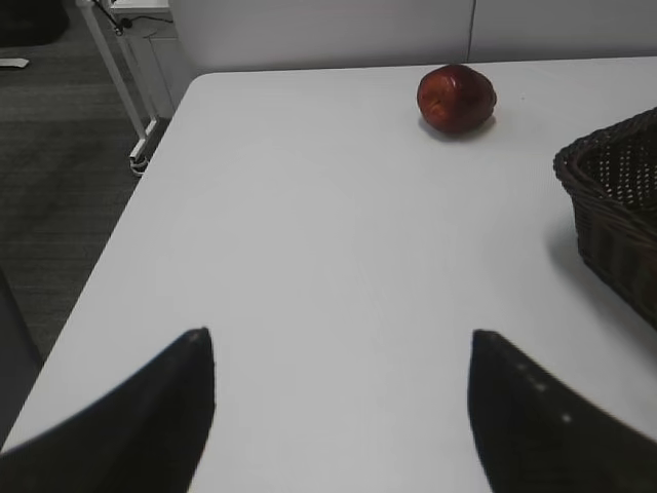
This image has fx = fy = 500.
[request] What does the dark red apple located at [456, 100] measure across? Report lengths in cm.
[reply] 7.9
[request] Find the distance between the dark red apple located at [456, 100] and the basket located at [616, 204]. Report lengths in cm.
[reply] 22.5
